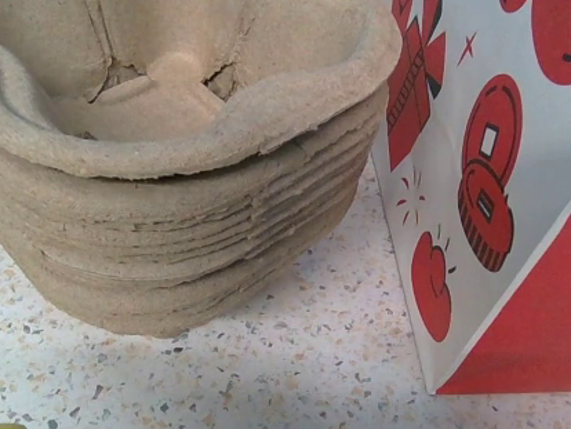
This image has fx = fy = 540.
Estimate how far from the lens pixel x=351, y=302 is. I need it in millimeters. 195 millimeters
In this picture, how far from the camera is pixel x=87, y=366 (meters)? 0.17 meters
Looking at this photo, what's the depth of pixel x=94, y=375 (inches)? 7 inches
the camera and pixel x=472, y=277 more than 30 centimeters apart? No
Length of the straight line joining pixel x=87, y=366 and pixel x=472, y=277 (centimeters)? 12 centimeters
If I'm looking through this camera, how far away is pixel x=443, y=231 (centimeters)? 17 centimeters
